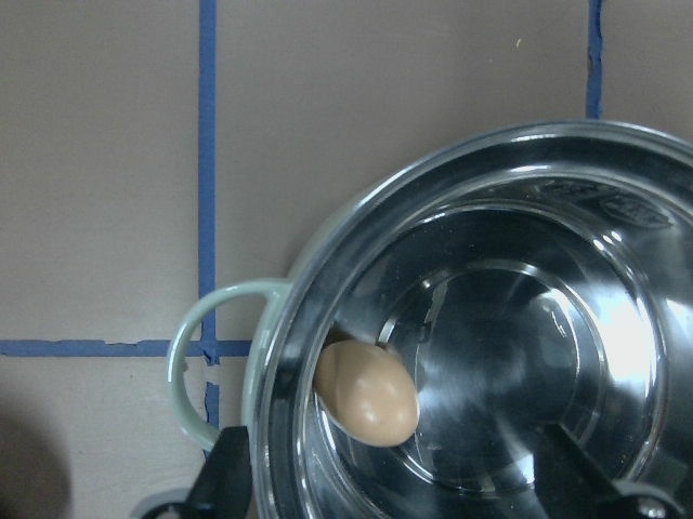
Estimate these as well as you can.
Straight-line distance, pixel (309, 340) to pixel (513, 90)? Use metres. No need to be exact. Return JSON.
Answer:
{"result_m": 0.23}
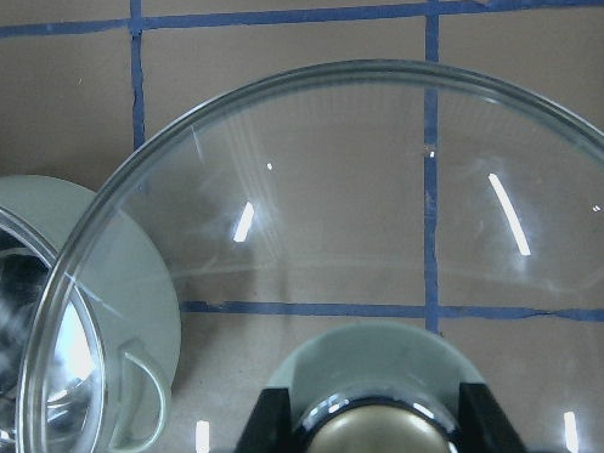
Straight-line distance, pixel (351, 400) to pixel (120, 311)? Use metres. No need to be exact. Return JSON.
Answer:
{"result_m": 0.29}
